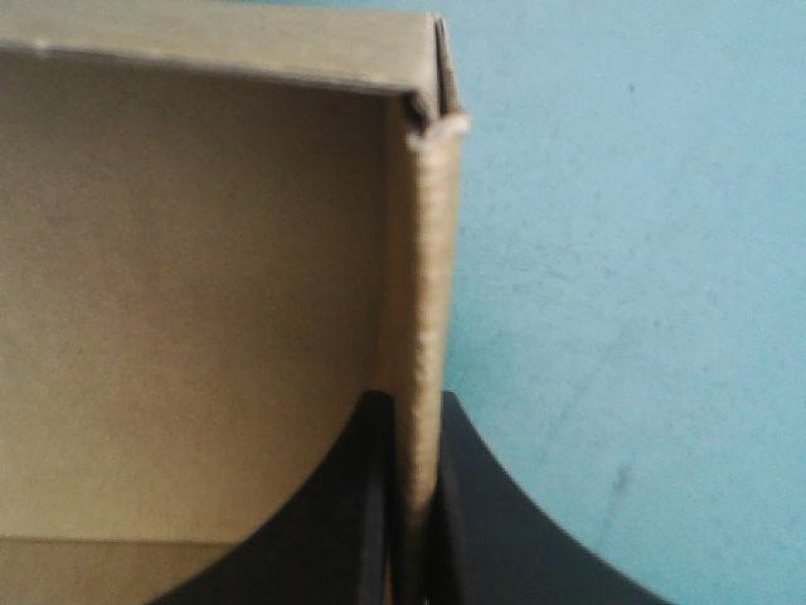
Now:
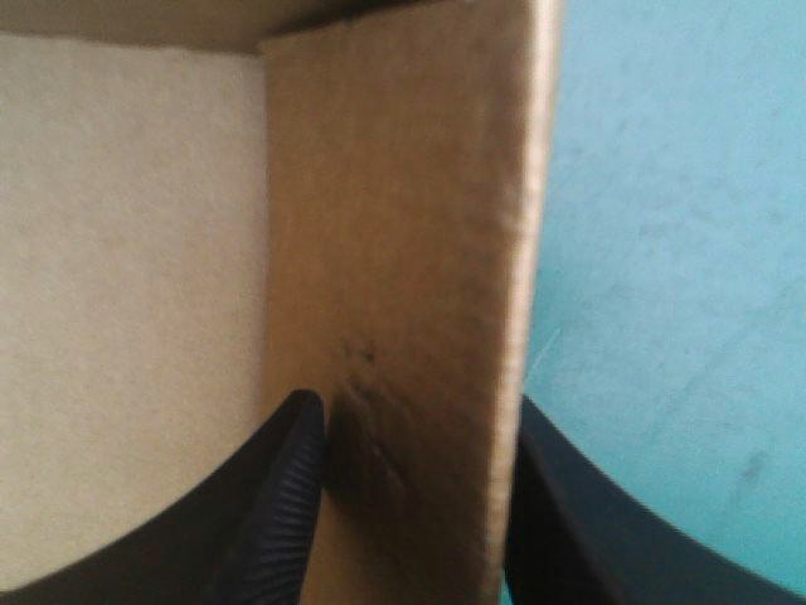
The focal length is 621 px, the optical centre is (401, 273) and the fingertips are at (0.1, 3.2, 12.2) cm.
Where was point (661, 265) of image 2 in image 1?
[531, 314]
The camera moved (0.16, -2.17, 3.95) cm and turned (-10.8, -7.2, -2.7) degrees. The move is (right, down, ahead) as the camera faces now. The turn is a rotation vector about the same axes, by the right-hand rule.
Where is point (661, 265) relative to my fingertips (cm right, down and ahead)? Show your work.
In image 1: (531, 314)
Lens distortion: small
Without the rotation = (531, 314) rotated by (10.8, 7.2, 2.7) degrees = (617, 204)
Shift in y = 204 - 265 = -61 px
Pixels from centre = 204 - 273 = -69 px
Depth = (focal length · move down - pixels from centre · move ahead) / shift = (621 · (-2.17) - (-69) · 3.95) / (-61) = (-1347.57 - (-272.55)) / (-61) = -1075.02 / (-61) = 17.6 cm
Right of the camera = (x - centre x) · depth / focal length = (661 - 401) · 17.6 / 621 = 7.4 cm
Down from the camera = (y - centre y) · depth / focal length = (265 - 273) · 17.6 / 621 = -0.2 cm
From the fingertips = (right, down, depth) - fingertips = (7.4, -0.2, 17.6) - (0.1, 3.2, 12.2) = (7.3, -3.4, 5.4) cm
Between the fingers? no
